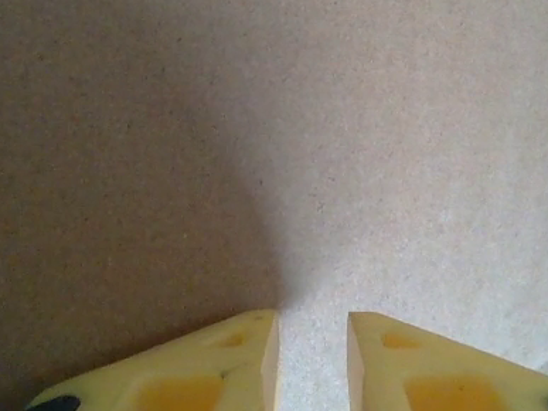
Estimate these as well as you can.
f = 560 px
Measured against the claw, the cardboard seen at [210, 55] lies left.
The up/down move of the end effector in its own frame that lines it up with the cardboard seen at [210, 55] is 4.5 cm up.
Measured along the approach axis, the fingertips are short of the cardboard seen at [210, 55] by 1.1 cm.
